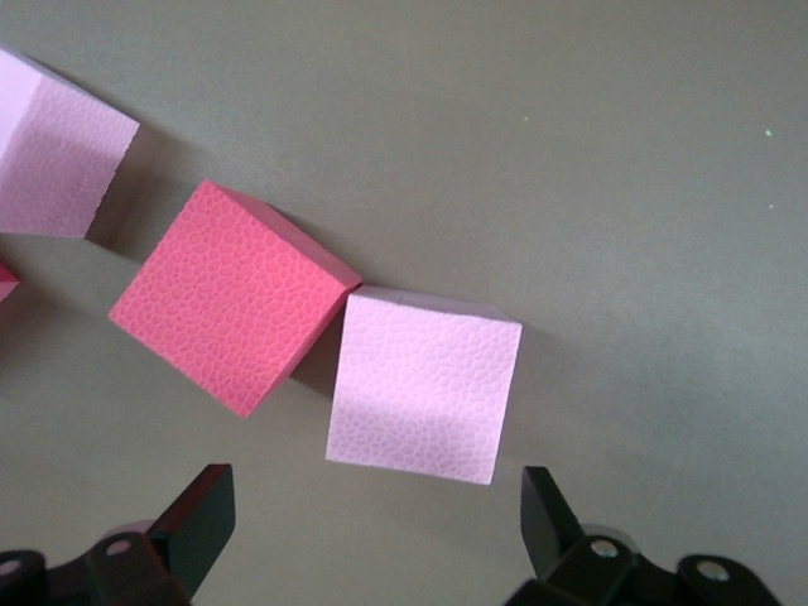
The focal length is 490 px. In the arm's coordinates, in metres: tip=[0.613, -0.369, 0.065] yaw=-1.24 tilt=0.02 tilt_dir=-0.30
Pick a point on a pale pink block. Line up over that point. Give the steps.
Pale pink block: pixel (424, 373)
Going straight down, the gripper lands at: (385, 427)
Offset right in the picture ~ 0.018 m
Offset up in the picture ~ 0.039 m
Picture right, in the arm's axes = (cos(yaw), sin(yaw)) = (cos(-1.24), sin(-1.24)) = (0.325, -0.946)
Picture up, in the arm's axes = (-sin(yaw), cos(yaw)) = (0.946, 0.325)
Move = offset right * picture right + offset up * picture up = 0.018 * (0.325, -0.946) + 0.039 * (0.946, 0.325) = (0.043, -0.004) m
Goal = tip + move = (0.613, -0.369) + (0.043, -0.004) = (0.656, -0.373) m
Distance to move = sqrt(0.043**2 + (-0.004)**2) = 0.043 m
Lined up before the move (within 0.02 m)? 0.043 >= 0.02, so no
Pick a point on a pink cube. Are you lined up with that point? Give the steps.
Pink cube: pixel (66, 142)
Going straight down, the gripper lands at: (385, 427)
Offset right in the picture ~ -0.117 m
Offset up in the picture ~ 0.126 m
Picture right, in the arm's axes = (cos(yaw), sin(yaw)) = (cos(-1.24), sin(-1.24)) = (0.325, -0.946)
Picture up, in the arm's axes = (-sin(yaw), cos(yaw)) = (0.946, 0.325)
Move = offset right * picture right + offset up * picture up = -0.117 * (0.325, -0.946) + 0.126 * (0.946, 0.325) = (0.081, 0.152) m
Goal = tip + move = (0.613, -0.369) + (0.081, 0.152) = (0.694, -0.217) m
Distance to move = sqrt(0.081**2 + 0.152**2) = 0.172 m
Lined up (within 0.02 m)? 0.172 >= 0.02, so no
